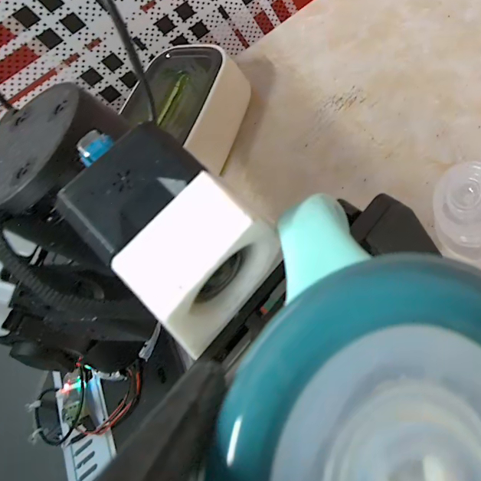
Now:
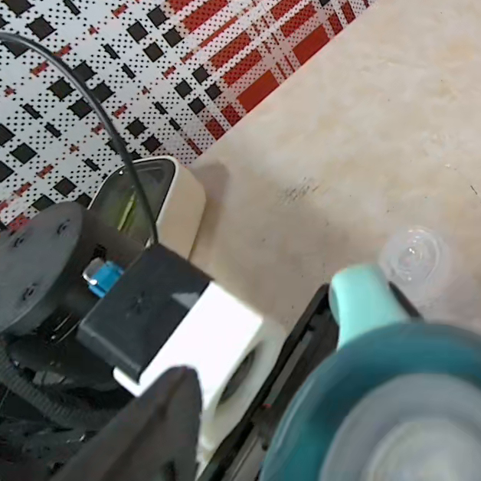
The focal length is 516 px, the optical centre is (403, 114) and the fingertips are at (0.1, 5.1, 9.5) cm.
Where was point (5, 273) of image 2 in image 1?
[4, 150]
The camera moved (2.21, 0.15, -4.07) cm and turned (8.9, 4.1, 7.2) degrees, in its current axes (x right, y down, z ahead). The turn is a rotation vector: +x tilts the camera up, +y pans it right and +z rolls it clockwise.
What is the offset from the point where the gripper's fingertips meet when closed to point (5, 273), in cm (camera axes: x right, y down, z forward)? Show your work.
In image 1: (4, 150)
Lens distortion: small, but non-square pixels can throw off triangulation
Depth ≈ 21.4 cm
Right of the camera ≈ -16.6 cm
Down from the camera ≈ 6.2 cm
Offset = (right, down, depth) − fingertips = (-16.6, 6.2, 21.4) − (0.1, 5.1, 9.5) = (-16.7, 1.1, 11.9) cm
If I closed now, would that point be between the fingertips? no
